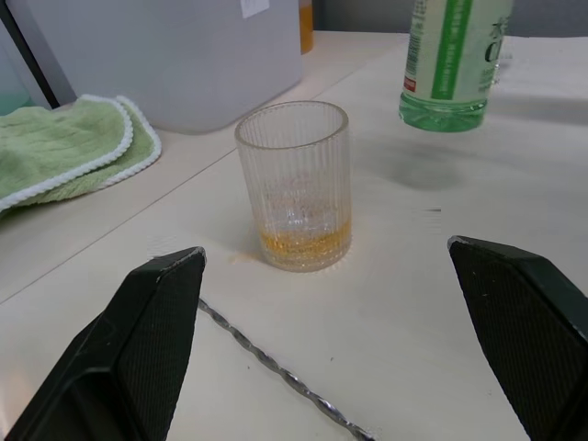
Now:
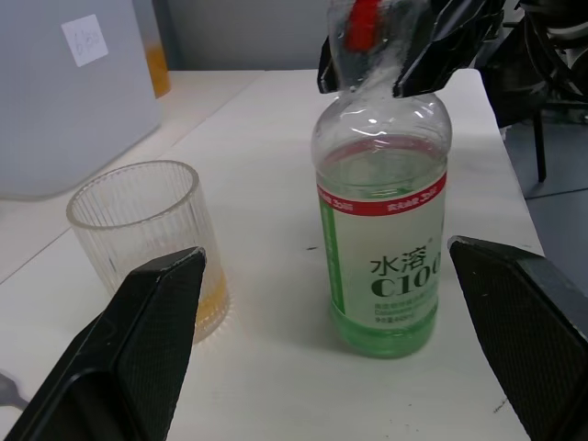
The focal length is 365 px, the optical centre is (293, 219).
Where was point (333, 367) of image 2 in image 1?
[444, 315]
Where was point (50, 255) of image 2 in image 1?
[203, 179]
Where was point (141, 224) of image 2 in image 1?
[297, 149]
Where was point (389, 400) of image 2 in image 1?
hidden
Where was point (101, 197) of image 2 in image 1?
[261, 127]
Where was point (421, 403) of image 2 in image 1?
hidden
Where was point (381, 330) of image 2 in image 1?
hidden
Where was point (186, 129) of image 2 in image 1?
[325, 85]
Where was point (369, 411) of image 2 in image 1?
[476, 361]
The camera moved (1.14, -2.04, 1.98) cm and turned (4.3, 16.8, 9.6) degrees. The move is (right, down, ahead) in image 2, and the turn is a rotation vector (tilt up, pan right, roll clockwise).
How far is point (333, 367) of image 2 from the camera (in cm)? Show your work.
Match in image 1: (444, 315)
Lens distortion: small
Corrected for the turn = (444, 315) rotated by (-4.3, -16.8, -9.6) degrees = (346, 320)
Parallax in y = 320 - 367 = -47 px
Pixels from centre = 320 - 219 = 101 px
Depth = (focal length × move down - pixels from centre × move ahead) / parallax = (365 × (-2.04) - 101 × 1.98) / (-47) = (-744.6 - 199.98) / (-47) = -944.58 / (-47) = 20.1 cm
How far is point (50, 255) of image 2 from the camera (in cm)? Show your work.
Match in image 1: (203, 179)
Lens distortion: small
Corrected for the turn = (203, 179) rotated by (-4.3, -16.8, -9.6) degrees = (74, 230)
Parallax in y = 230 - 255 = -25 px
Pixels from centre = 230 - 219 = 11 px
Depth = (focal length × move down - pixels from centre × move ahead) / parallax = (365 × (-2.04) - 11 × 1.98) / (-25) = (-744.6 - 21.78) / (-25) = -766.38 / (-25) = 30.7 cm
